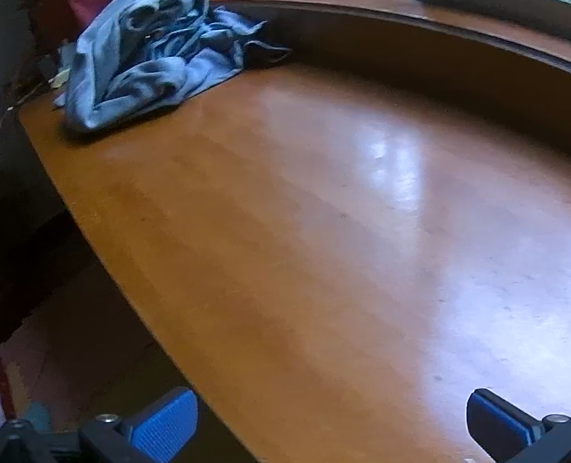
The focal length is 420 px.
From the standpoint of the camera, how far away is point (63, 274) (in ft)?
4.48

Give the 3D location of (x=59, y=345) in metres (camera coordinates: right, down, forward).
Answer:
(-0.725, 0.330, 1.153)

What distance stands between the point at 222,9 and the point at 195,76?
0.20 metres

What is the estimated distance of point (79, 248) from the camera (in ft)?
4.59

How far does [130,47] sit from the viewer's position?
577mm

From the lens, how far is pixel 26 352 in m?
1.17

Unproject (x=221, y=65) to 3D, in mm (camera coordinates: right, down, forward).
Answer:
(-103, -262, 620)

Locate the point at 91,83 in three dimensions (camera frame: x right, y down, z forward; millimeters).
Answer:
(-296, -234, 564)

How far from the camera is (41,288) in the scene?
132.1 cm

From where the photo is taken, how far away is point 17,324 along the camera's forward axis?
126.4 cm

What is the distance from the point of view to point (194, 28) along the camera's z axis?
0.61 m

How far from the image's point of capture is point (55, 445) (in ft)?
0.26

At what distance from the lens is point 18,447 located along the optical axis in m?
0.08
